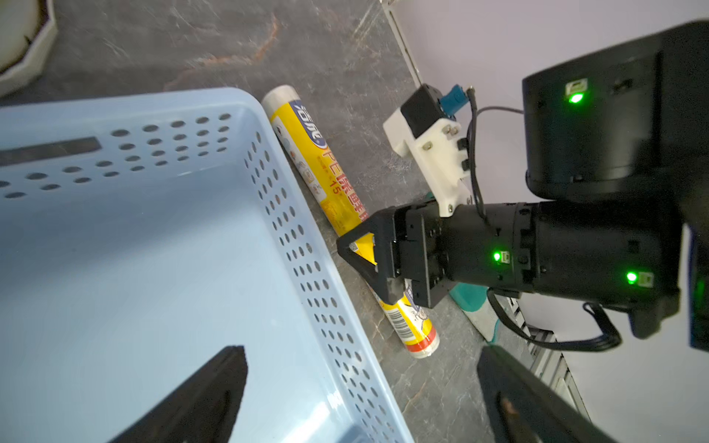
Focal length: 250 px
1. From the camera, how far is the spot at pixel column 148, row 133? Use a full sentence.
The spot at pixel column 148, row 133 is at a depth of 15.5 centimetres.
2. What is the distance between the camera and the spot at pixel column 379, row 263? Use a full sentence.
In camera coordinates, the spot at pixel column 379, row 263 has a depth of 17.3 centimetres.
3. How far apart are the spot at pixel column 537, row 36 and the spot at pixel column 379, row 263 in real space, point to point? Use a full sentence.
The vector from the spot at pixel column 537, row 36 to the spot at pixel column 379, row 263 has a length of 39.8 centimetres.
4. How far into the scene is the spot at pixel column 206, row 206, counting from the camera? Use a full sentence.
Relative to the camera, the spot at pixel column 206, row 206 sits at a depth of 21.8 centimetres.
